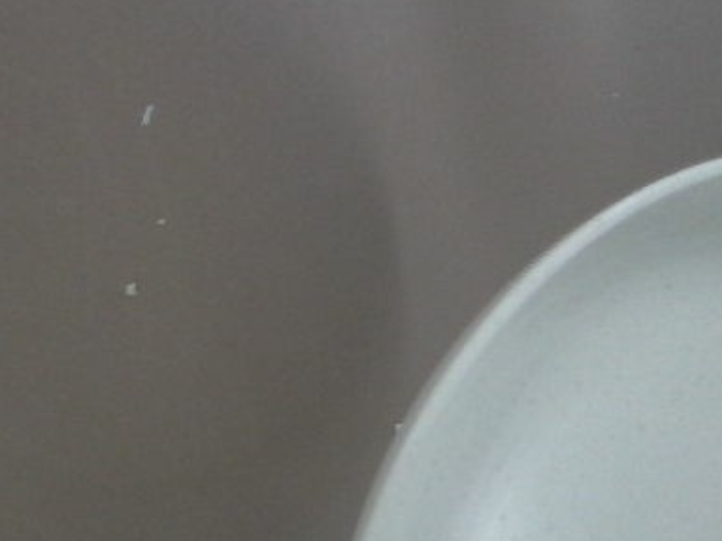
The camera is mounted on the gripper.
**Question:** Is point (155, 311) nearer to the camera than point (611, 49), or the other way round?
**Answer:** Point (155, 311)

**Question:** depth from camera for point (689, 415)
**Answer:** ~0.204 m

**Question:** Estimate how far from the lens point (406, 97) is.
**Answer:** ~0.326 m

